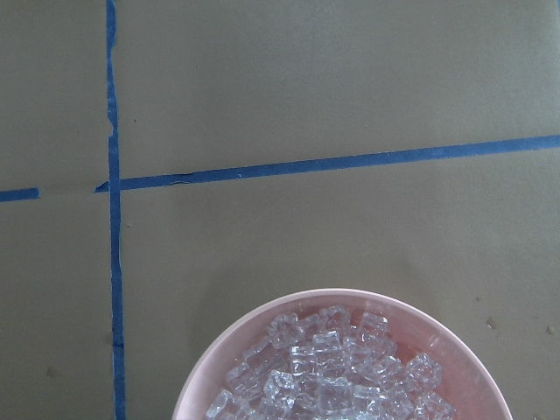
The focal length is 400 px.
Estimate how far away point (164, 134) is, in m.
0.366
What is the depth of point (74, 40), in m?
0.384
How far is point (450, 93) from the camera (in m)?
0.347
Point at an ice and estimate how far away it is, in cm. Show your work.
Position in the image: (284, 332)
Endpoints: (268, 337), (297, 325)
Apparent size = √((297 - 268)² + (337 - 325)²) = 31 px
True size ≈ 2.3 cm
Distance from the camera = focal length × true size / apparent size = 400 × 2.3 / 31 = 29.7 cm
